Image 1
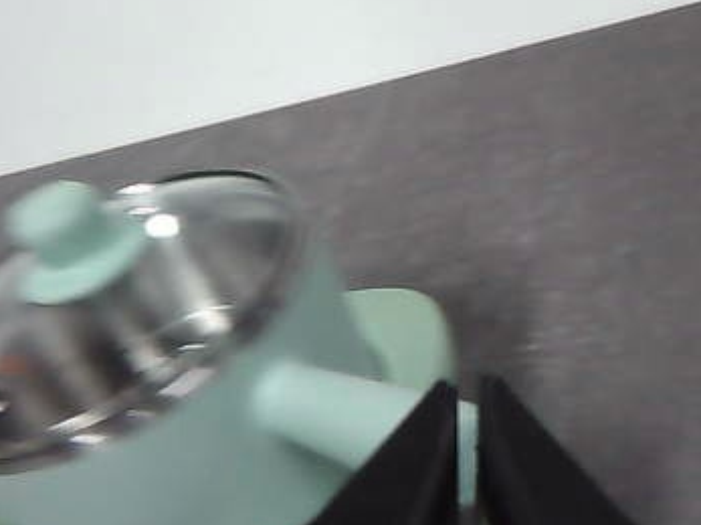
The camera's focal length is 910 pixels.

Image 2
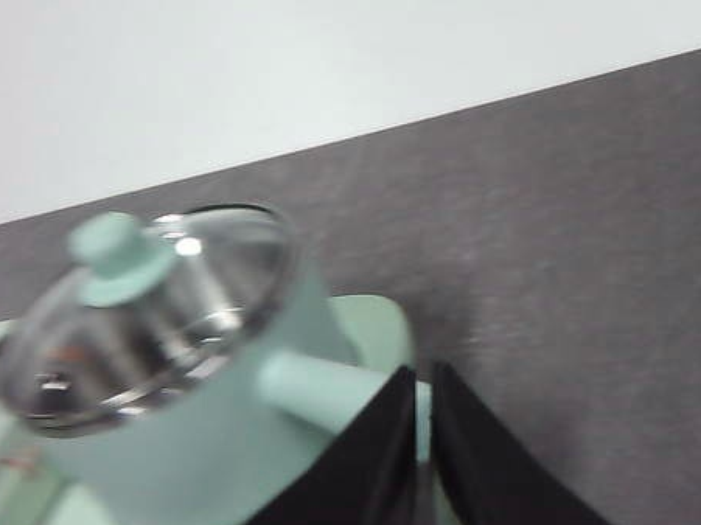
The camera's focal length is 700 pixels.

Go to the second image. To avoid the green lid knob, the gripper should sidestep right.
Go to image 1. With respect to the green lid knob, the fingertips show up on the right side of the frame.
